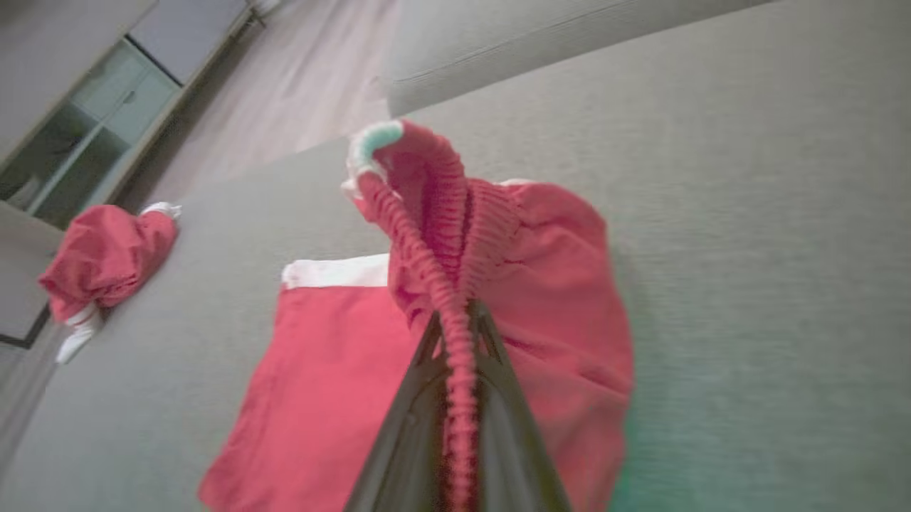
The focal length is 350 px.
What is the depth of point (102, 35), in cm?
182.8
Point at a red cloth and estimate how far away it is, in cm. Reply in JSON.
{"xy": [115, 247], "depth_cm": 39.6}
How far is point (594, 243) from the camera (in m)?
0.165
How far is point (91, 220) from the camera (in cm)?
39.5
